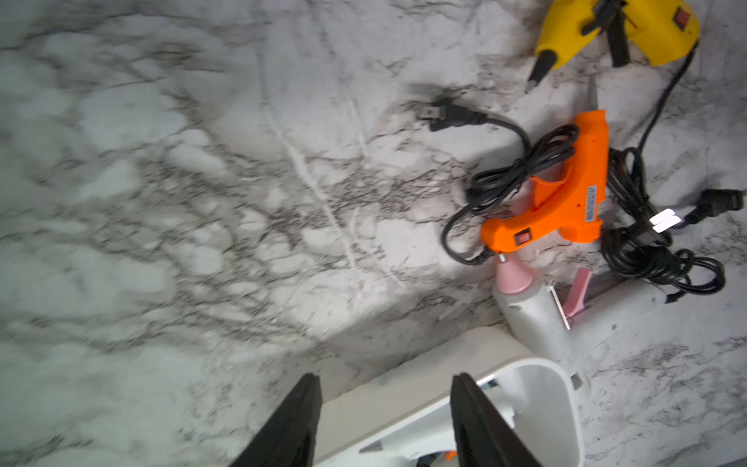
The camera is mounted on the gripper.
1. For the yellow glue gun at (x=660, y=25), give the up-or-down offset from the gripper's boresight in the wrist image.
13.3 cm up
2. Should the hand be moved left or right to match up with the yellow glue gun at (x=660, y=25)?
Right
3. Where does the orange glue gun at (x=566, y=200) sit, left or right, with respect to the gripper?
Right
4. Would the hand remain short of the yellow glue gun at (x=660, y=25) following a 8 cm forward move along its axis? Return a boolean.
True
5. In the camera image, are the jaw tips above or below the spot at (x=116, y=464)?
Above
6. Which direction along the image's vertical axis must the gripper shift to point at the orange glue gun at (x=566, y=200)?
Up
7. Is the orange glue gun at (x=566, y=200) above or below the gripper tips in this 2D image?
Above
